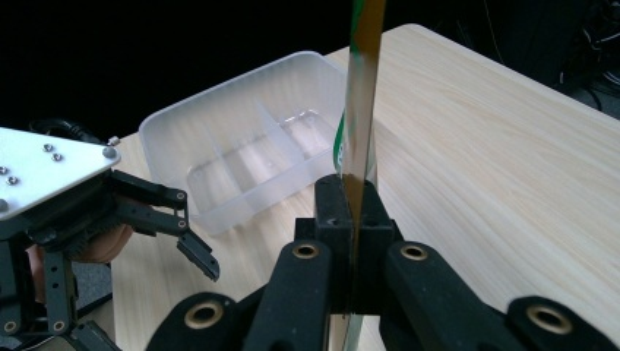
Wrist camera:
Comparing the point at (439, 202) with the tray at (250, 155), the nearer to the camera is the point at (439, 202).
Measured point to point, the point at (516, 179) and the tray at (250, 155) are 32.2 centimetres apart.
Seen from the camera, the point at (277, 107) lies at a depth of 44.5 centimetres.
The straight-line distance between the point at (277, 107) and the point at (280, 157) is 7.3 centimetres.
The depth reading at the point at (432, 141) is 40.4 centimetres.
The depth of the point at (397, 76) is 50.8 centimetres.
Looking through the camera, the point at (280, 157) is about 42.6 centimetres away.
